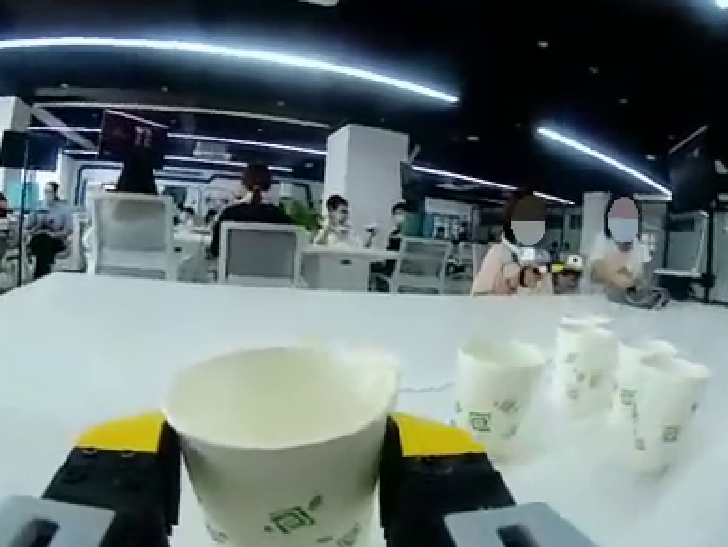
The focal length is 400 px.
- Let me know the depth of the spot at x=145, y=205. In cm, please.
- 163.5 cm.
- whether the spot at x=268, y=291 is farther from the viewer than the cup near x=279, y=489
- Yes.
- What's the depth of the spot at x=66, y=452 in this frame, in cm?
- 18.5 cm.
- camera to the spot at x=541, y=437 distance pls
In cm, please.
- 31.0 cm.
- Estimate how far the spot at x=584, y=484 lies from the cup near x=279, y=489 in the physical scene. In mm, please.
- 260 mm.
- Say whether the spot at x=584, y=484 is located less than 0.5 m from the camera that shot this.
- Yes.
